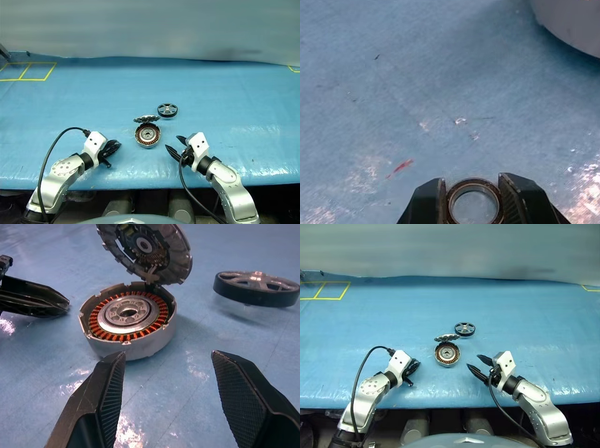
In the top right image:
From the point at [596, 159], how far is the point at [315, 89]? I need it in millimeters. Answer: 115 mm
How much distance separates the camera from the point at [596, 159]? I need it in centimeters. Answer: 10.9 cm
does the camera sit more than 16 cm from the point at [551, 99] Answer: No
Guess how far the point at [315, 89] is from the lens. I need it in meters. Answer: 0.136 m
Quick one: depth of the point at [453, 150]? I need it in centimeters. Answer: 11.3 cm
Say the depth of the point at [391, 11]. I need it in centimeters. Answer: 16.8 cm
